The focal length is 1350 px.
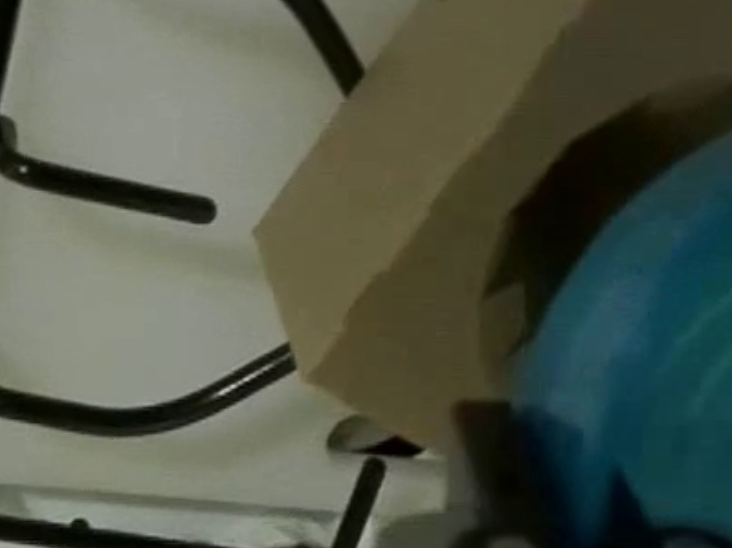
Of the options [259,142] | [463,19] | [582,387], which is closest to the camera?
[582,387]

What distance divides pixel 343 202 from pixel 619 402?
5.38 inches

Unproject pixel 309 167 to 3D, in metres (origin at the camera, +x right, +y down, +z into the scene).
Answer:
(-0.013, -0.024, 0.308)

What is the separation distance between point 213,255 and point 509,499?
0.755ft

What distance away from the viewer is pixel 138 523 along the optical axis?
389 millimetres

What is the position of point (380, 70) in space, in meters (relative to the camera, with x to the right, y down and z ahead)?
(0.003, -0.045, 0.302)

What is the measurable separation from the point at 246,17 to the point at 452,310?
0.121 meters

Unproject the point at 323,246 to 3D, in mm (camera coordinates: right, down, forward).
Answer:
(-9, -5, 275)

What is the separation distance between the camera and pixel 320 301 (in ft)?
0.864

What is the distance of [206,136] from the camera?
13.68 inches

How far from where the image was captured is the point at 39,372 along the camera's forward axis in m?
0.363

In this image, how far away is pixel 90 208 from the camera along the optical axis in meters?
0.348

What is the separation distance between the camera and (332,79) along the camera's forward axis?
0.349m

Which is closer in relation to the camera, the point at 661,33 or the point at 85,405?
the point at 661,33

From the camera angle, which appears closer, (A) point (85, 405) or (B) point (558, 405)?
(B) point (558, 405)

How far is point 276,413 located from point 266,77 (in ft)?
0.323

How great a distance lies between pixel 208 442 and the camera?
1.258ft

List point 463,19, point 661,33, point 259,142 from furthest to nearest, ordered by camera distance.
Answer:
point 259,142, point 463,19, point 661,33

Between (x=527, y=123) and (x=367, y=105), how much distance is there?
6.5 cm

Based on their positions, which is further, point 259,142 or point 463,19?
point 259,142

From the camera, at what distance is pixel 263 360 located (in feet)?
1.146

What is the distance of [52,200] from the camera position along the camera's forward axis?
1.129ft

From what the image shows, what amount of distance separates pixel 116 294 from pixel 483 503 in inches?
9.19
